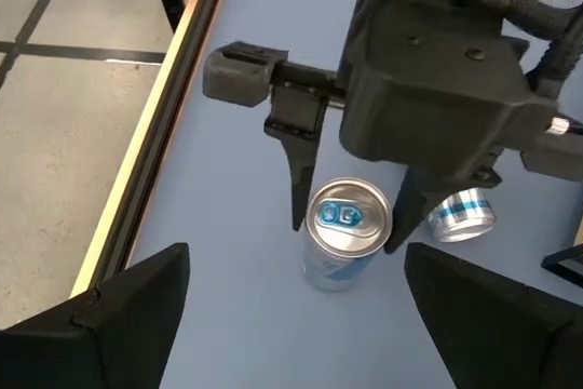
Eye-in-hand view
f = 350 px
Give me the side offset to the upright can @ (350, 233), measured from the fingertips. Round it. Right: 4 cm
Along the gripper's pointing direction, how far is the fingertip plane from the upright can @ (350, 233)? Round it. Around 10 cm
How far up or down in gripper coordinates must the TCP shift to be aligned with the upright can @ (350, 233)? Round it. Down: 4 cm
